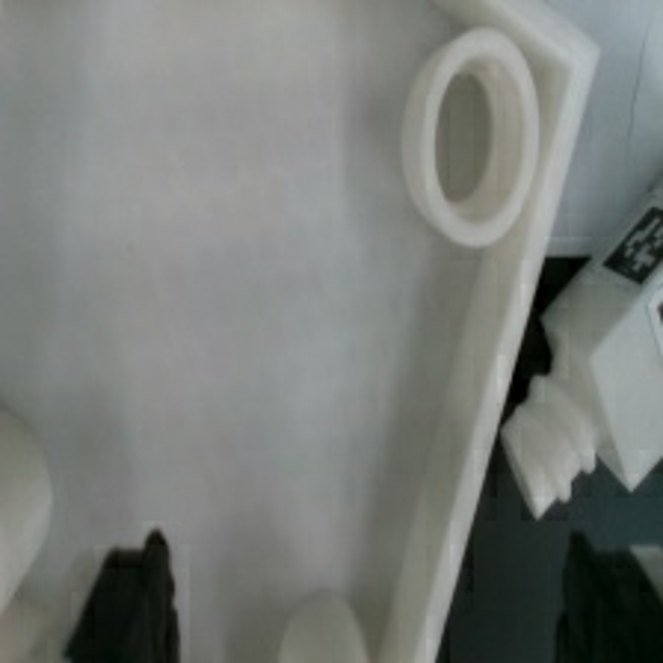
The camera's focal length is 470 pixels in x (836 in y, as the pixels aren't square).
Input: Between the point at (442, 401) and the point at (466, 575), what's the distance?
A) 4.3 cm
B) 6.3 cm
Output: A
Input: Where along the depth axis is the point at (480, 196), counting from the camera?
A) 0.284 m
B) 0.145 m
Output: B
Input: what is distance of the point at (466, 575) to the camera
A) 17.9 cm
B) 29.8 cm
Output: A
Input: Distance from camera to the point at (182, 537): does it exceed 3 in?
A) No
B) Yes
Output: B
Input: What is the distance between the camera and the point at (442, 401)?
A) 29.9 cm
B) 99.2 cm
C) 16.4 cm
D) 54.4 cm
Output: C
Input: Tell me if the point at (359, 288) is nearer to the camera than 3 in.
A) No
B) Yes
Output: A
